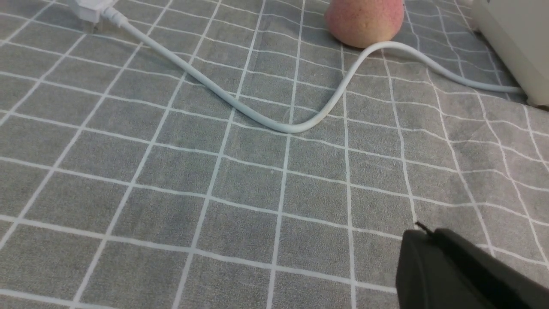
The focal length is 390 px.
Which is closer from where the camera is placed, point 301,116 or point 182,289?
point 182,289

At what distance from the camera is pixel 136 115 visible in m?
0.28

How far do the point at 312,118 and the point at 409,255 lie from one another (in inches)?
8.86

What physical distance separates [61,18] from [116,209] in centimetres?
21.4

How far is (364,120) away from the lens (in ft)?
1.11

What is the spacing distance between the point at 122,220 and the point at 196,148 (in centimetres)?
7.2

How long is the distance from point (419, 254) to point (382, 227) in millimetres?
166

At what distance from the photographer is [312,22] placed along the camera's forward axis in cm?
44.0

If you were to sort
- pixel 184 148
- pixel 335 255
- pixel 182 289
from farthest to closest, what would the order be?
1. pixel 184 148
2. pixel 335 255
3. pixel 182 289

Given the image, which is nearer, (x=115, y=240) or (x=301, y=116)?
(x=115, y=240)

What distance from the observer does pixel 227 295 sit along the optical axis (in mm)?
205

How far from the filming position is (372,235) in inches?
9.99

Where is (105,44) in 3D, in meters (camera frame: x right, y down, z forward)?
(-0.144, -0.097, 0.329)

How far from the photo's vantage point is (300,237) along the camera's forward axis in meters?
0.24

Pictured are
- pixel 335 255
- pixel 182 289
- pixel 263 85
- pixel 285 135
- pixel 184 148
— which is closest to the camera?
pixel 182 289

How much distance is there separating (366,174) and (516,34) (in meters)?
0.29

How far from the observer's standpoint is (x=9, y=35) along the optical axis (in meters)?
0.31

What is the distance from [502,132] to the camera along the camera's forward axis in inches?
14.45

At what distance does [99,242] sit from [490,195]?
27.8 centimetres

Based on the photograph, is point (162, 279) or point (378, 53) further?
point (378, 53)

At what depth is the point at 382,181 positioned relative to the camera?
291mm

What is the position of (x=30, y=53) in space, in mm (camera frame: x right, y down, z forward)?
(-190, -82, 301)

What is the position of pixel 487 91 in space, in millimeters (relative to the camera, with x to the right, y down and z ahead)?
(225, -73, 416)
